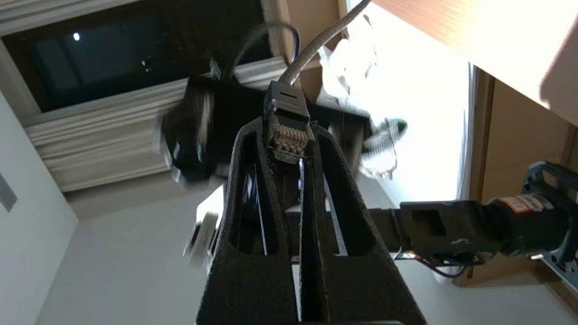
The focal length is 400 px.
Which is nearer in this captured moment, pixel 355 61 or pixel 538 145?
pixel 538 145

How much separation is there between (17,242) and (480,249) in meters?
2.621

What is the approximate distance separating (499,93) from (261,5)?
5.555ft

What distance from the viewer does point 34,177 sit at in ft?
8.462

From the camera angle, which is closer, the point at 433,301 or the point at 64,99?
the point at 433,301

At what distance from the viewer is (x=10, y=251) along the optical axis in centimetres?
223.0

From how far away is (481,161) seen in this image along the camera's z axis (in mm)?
1504

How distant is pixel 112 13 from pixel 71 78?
0.573m

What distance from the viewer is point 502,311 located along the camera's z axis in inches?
77.23

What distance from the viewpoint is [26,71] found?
8.331 ft

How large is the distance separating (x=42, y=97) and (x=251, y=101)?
3019 millimetres

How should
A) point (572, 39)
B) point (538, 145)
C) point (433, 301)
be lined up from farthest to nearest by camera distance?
point (433, 301) → point (538, 145) → point (572, 39)

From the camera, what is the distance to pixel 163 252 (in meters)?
2.605

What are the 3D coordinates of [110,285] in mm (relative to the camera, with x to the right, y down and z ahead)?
(-1141, 787, 2451)

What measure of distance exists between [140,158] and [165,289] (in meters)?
1.049

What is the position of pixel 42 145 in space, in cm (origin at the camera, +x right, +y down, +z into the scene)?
(-180.8, -12.4, 272.9)

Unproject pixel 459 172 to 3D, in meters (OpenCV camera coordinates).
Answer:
(0.633, 0.037, 1.561)

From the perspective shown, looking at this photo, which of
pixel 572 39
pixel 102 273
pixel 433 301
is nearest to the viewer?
pixel 572 39

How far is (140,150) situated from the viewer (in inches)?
113.89

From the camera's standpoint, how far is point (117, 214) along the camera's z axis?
296.5 centimetres

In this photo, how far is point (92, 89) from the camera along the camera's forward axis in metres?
2.698

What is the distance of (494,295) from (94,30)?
2760 millimetres

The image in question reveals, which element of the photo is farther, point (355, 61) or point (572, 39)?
point (355, 61)
